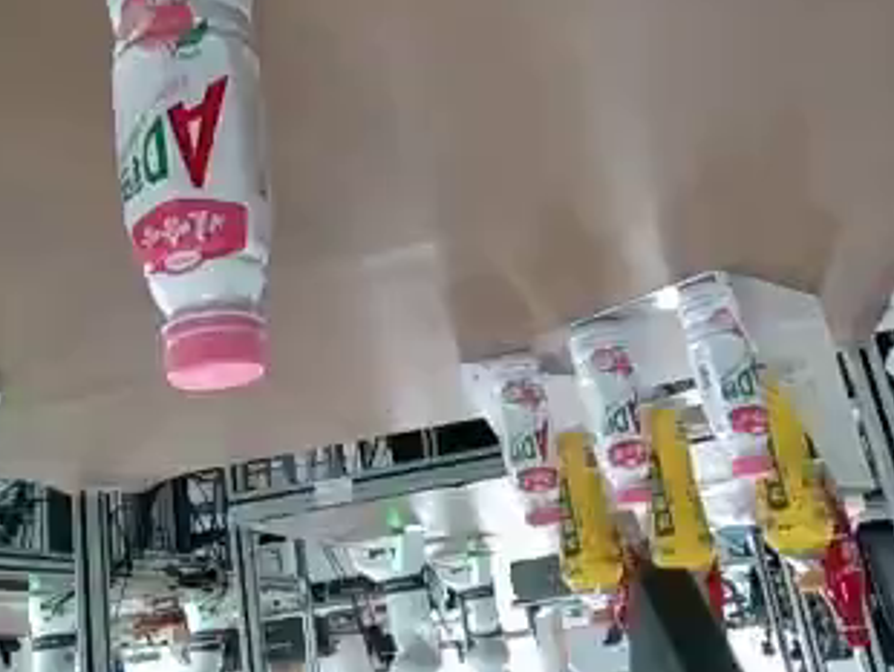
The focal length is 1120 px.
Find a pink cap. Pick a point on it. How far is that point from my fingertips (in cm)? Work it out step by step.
Where the fingertips would meet: at (308, 580), depth ≈ 15.6 cm
Pink cap: at (211, 344), depth ≈ 44.2 cm
Ahead = object depth - fingertip depth = 44.2 - 15.6 = 28.6 cm
Right of the fingertips ≈ -5.3 cm
Down from the fingertips ≈ -0.1 cm
Distance = √(ahead² + right² + down²) = √(28.6² + (-5.3)² + (-0.1)²) = 29.1 cm
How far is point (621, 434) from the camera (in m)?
1.19
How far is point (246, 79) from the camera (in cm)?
48.6
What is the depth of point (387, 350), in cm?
121.3
